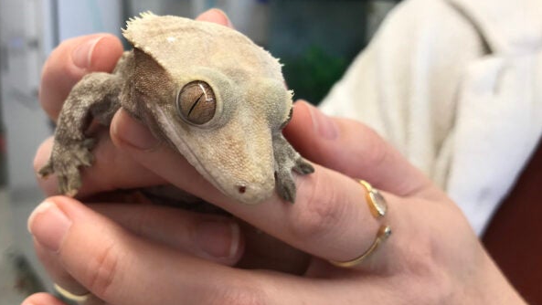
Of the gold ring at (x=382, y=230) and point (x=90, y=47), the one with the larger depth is point (x=90, y=47).
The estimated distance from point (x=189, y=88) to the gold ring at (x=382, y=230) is 5.7 cm.
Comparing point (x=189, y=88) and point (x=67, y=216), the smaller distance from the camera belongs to point (x=189, y=88).
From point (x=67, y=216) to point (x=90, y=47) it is 4.8 cm.
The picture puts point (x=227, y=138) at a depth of 18.4 cm.
